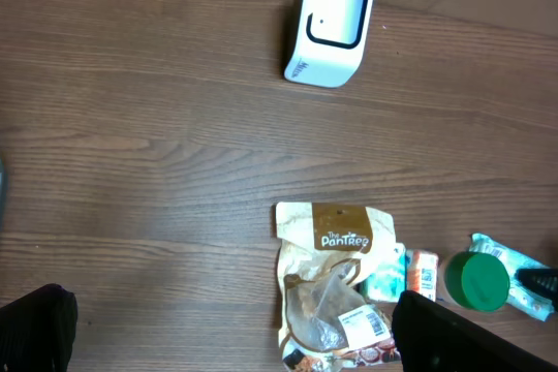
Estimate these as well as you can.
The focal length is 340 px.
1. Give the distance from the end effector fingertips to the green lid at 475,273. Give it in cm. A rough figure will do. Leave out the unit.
40
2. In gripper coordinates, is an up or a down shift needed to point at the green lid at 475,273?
down
